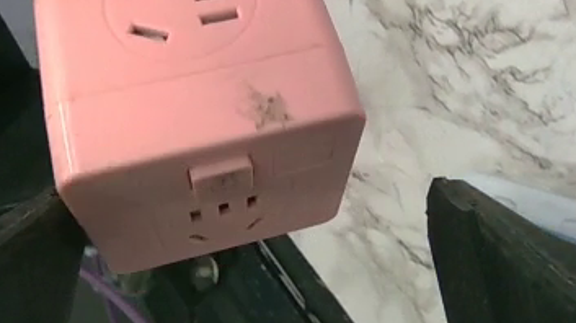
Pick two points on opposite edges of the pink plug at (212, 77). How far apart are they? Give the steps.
Actual size ≈ 5.6 cm
Edges: (46, 121), (340, 45)
Size in the image = sqrt((340 - 46)^2 + (121 - 45)^2) = 304 px
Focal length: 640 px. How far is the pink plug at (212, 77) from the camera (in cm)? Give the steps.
Distance from the camera = focal length * actual size / size in the image = 640 * 5.6 / 304 = 11.8 cm
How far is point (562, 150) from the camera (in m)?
0.386
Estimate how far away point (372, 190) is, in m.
0.461
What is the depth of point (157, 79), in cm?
11.7
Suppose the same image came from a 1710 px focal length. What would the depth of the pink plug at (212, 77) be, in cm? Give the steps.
Distance from the camera = focal length * actual size / size in the image = 1710 * 5.6 / 304 = 31.5 cm
